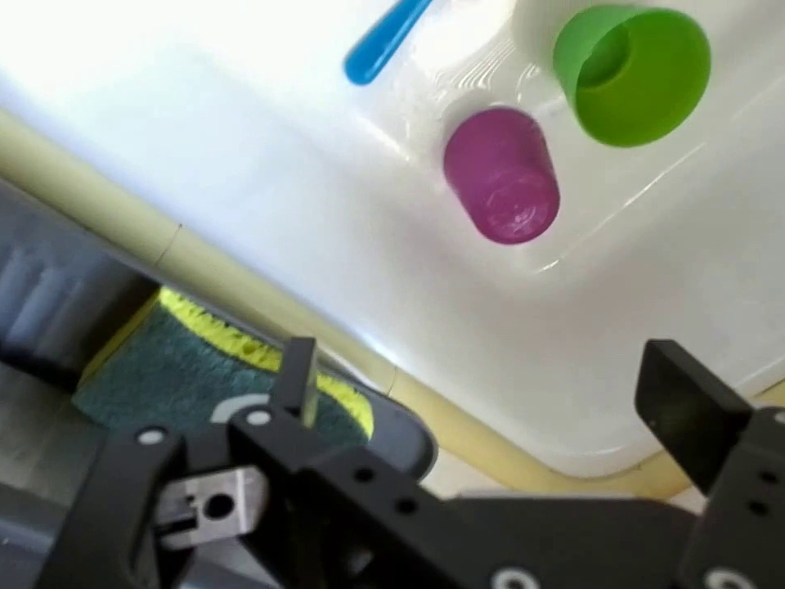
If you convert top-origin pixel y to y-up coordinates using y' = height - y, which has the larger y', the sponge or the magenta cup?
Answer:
the magenta cup
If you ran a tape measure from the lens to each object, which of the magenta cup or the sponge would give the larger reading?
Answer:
the magenta cup
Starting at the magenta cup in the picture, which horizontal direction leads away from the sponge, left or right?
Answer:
right
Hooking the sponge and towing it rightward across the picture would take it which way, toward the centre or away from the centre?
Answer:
toward the centre
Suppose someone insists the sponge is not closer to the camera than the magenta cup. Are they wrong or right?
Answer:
wrong
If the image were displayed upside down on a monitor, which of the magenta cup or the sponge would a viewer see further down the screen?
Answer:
the magenta cup
